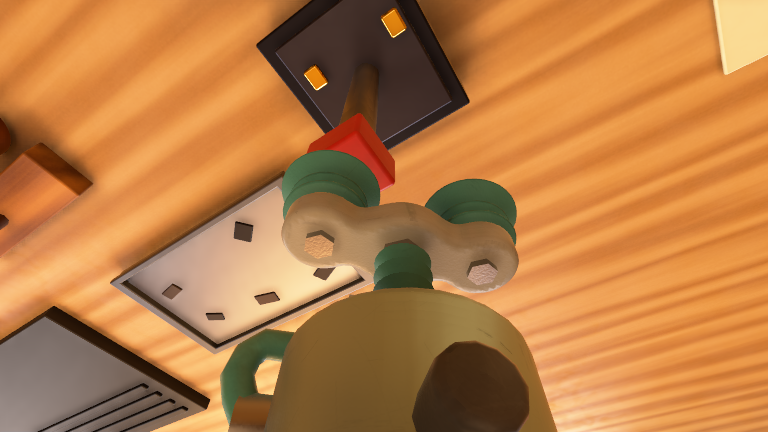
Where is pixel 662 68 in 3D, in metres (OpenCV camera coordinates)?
(0.230, -0.122, 0.324)

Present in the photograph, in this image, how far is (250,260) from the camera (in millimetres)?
442

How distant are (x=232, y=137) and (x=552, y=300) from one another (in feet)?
1.359

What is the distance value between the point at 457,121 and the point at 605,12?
0.136 metres

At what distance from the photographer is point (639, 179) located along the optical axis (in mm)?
385

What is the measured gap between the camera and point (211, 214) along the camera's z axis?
16.54 inches

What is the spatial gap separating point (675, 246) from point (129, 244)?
61.5 cm

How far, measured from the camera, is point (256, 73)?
33.2cm

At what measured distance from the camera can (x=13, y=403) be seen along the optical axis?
62.6 cm

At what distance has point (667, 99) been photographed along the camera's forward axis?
33.9 centimetres

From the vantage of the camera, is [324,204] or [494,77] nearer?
[324,204]

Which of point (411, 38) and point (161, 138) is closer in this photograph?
point (411, 38)

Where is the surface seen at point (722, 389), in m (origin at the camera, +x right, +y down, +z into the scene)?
(0.518, 0.265, 0.598)

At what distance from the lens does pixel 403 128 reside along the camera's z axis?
0.306 m

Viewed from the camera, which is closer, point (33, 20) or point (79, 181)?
point (33, 20)

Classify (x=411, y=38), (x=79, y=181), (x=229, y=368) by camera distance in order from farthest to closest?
(x=79, y=181), (x=411, y=38), (x=229, y=368)

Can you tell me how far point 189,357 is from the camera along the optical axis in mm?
574

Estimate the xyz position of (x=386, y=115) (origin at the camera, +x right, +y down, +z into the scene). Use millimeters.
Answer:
(2, -77, 300)

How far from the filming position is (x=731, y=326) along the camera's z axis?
0.512 m

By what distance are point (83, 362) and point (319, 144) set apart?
1.978 ft

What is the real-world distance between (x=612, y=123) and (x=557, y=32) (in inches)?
4.01

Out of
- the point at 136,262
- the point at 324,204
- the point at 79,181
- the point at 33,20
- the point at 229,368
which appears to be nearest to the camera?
the point at 229,368

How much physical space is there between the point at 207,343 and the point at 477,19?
1.628 feet
